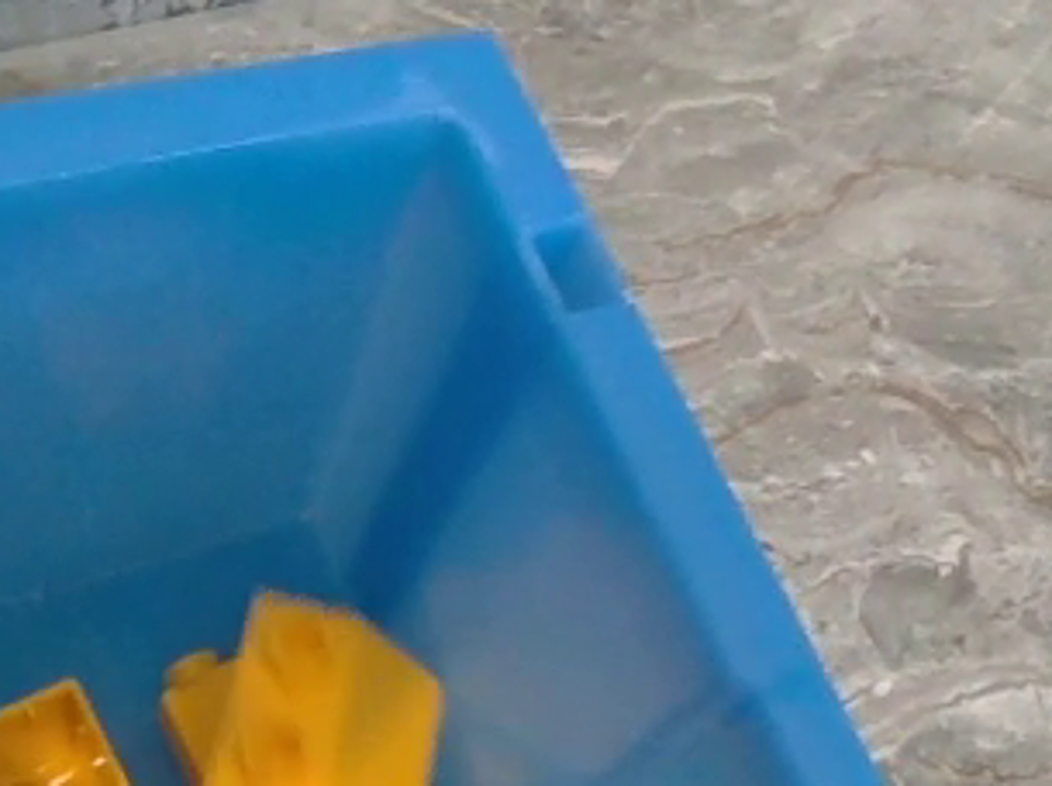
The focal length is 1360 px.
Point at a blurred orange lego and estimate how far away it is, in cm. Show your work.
Position in the image: (301, 746)
Edges: (184, 765), (440, 734)
Apparent size = sqrt((440 - 184)^2 + (765 - 734)^2) = 258 px
Physical size: about 4.2 cm
Depth = focal length * physical size / apparent size = 1360 * 4.2 / 258 = 22.1 cm
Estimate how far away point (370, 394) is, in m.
0.207
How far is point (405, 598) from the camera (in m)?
0.222
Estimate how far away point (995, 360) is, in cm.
32.6
